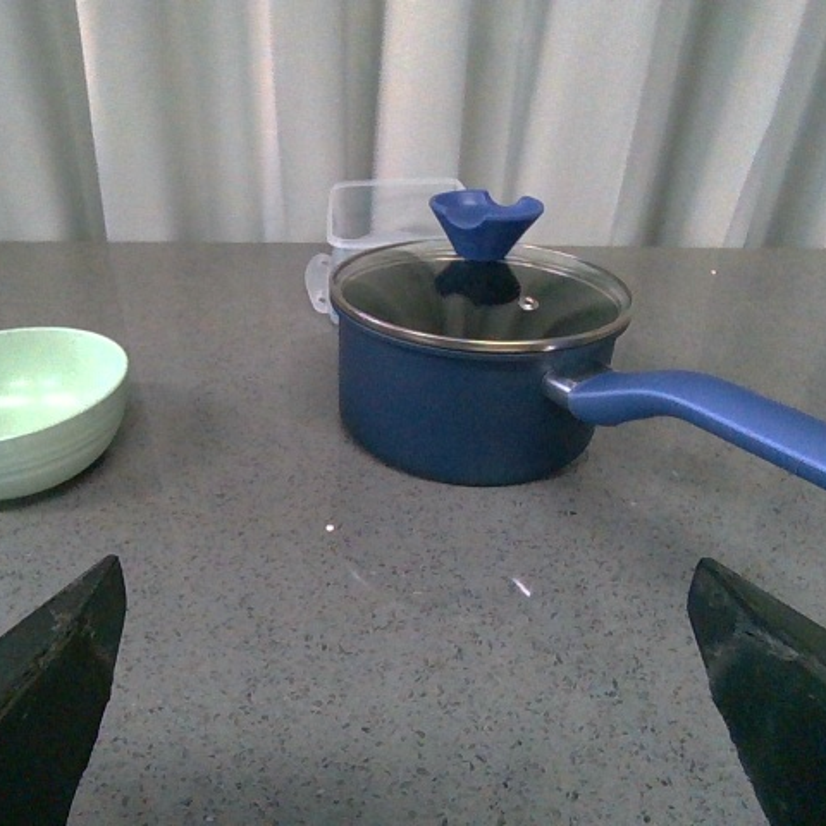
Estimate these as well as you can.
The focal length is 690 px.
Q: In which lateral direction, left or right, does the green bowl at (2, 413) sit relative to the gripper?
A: left
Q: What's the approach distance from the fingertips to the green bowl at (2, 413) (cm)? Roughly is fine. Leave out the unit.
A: 29
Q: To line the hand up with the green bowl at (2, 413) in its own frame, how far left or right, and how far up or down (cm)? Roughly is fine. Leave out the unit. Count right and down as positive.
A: -22, 14
